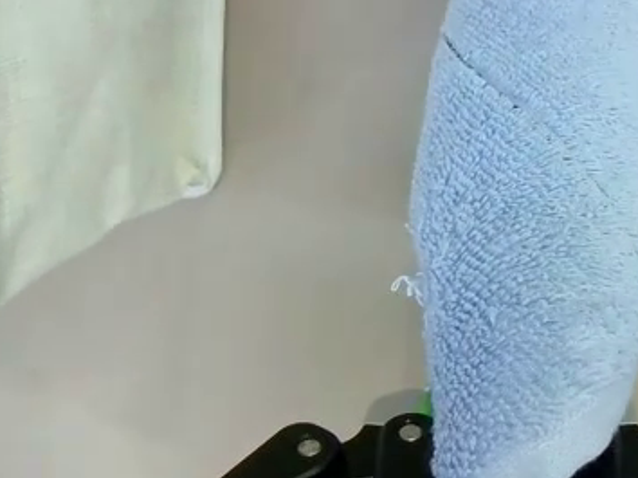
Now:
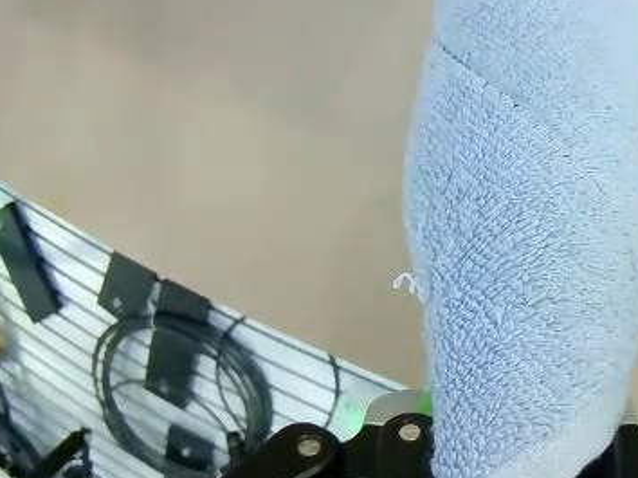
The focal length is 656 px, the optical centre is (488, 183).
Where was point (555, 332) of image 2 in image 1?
moved
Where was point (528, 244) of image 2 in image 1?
moved
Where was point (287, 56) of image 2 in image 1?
[114, 367]
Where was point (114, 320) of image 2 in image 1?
out of view
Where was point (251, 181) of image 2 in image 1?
out of view
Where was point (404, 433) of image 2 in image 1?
on the gripper
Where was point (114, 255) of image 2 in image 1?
out of view
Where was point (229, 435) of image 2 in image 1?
out of view
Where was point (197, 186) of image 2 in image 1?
out of view
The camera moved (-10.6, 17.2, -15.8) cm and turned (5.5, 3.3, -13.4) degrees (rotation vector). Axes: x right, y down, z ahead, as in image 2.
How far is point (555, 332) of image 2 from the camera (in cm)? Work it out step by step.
Same point in image 1: it moved, so can't triangulate
Depth by eye ≈ 10.2 cm
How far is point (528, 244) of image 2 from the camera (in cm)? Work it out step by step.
Same point in image 1: it moved, so can't triangulate
Depth by eye ≈ 11.0 cm
